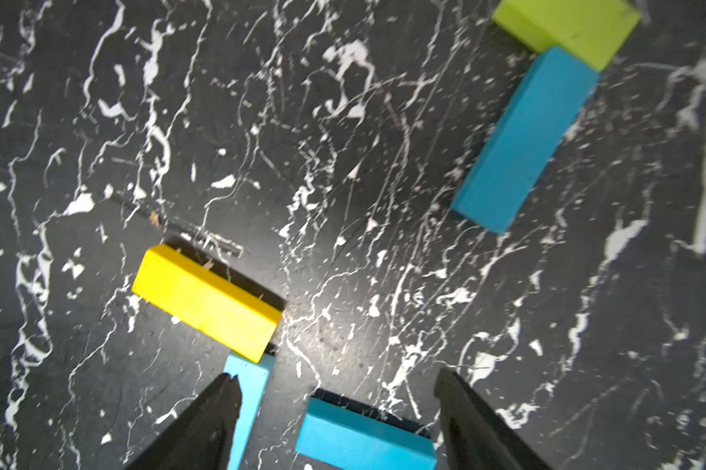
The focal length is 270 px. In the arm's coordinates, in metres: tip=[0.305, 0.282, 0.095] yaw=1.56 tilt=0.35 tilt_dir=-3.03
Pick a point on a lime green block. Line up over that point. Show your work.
Lime green block: pixel (581, 18)
Spot straight below the gripper: (348, 297)
Error right in the picture ≈ 0.115 m
Error up in the picture ≈ 0.145 m
Picture right, in the arm's axes = (cos(yaw), sin(yaw)) = (cos(1.56), sin(1.56)) = (0.011, 1.000)
Picture up, in the arm's axes = (-sin(yaw), cos(yaw)) = (-1.000, 0.011)
Move = error right × picture right + error up × picture up = 0.115 × (0.011, 1.000) + 0.145 × (-1.000, 0.011) = (-0.144, 0.117) m
New position = tip + move = (0.305, 0.282) + (-0.144, 0.117) = (0.161, 0.399) m
Length of the move = √((-0.144)² + 0.117²) = 0.186 m
Lined up before the move (within 0.02 m)? 0.186 ≥ 0.02, so no
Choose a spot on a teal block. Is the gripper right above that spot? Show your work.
Teal block: pixel (252, 373)
Spot straight below the gripper: (348, 297)
Error right in the picture ≈ -0.060 m
Error up in the picture ≈ -0.044 m
Picture right, in the arm's axes = (cos(yaw), sin(yaw)) = (cos(1.56), sin(1.56)) = (0.011, 1.000)
Picture up, in the arm's axes = (-sin(yaw), cos(yaw)) = (-1.000, 0.011)
Move = error right × picture right + error up × picture up = -0.060 × (0.011, 1.000) + (-0.044) × (-1.000, 0.011) = (0.043, -0.060) m
New position = tip + move = (0.305, 0.282) + (0.043, -0.060) = (0.348, 0.222) m
Length of the move = √(0.043² + (-0.060)²) = 0.074 m
Lined up (within 0.02 m)? 0.074 ≥ 0.02, so no
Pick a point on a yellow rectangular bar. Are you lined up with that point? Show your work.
Yellow rectangular bar: pixel (185, 289)
Spot straight below the gripper: (348, 297)
Error right in the picture ≈ -0.098 m
Error up in the picture ≈ 0.008 m
Picture right, in the arm's axes = (cos(yaw), sin(yaw)) = (cos(1.56), sin(1.56)) = (0.011, 1.000)
Picture up, in the arm's axes = (-sin(yaw), cos(yaw)) = (-1.000, 0.011)
Move = error right × picture right + error up × picture up = -0.098 × (0.011, 1.000) + 0.008 × (-1.000, 0.011) = (-0.009, -0.098) m
New position = tip + move = (0.305, 0.282) + (-0.009, -0.098) = (0.296, 0.184) m
Length of the move = √((-0.009)² + (-0.098)²) = 0.098 m
Lined up (within 0.02 m)? 0.098 ≥ 0.02, so no
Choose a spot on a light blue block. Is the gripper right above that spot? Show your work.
Light blue block: pixel (559, 82)
Spot straight below the gripper: (348, 297)
Error right in the picture ≈ 0.107 m
Error up in the picture ≈ 0.116 m
Picture right, in the arm's axes = (cos(yaw), sin(yaw)) = (cos(1.56), sin(1.56)) = (0.011, 1.000)
Picture up, in the arm's axes = (-sin(yaw), cos(yaw)) = (-1.000, 0.011)
Move = error right × picture right + error up × picture up = 0.107 × (0.011, 1.000) + 0.116 × (-1.000, 0.011) = (-0.115, 0.108) m
New position = tip + move = (0.305, 0.282) + (-0.115, 0.108) = (0.190, 0.390) m
Length of the move = √((-0.115)² + 0.108²) = 0.158 m
Lined up (within 0.02 m)? 0.158 ≥ 0.02, so no
